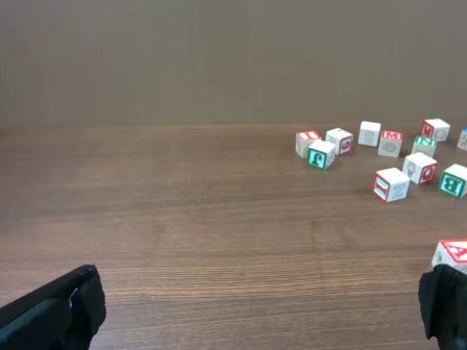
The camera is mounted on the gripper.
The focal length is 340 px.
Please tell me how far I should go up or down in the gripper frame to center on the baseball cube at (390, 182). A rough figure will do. 13 centimeters down
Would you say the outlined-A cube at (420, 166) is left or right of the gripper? right
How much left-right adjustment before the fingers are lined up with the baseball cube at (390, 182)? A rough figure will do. 15 centimeters to the right
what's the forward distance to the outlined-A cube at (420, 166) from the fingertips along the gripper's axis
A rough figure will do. roughly 33 centimeters
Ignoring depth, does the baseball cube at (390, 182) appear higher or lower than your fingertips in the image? higher
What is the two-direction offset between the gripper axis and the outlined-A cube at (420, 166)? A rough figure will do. 20 centimeters to the right, 13 centimeters down
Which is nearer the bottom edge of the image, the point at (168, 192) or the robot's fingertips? the robot's fingertips
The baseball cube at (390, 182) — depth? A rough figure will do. roughly 41 centimeters
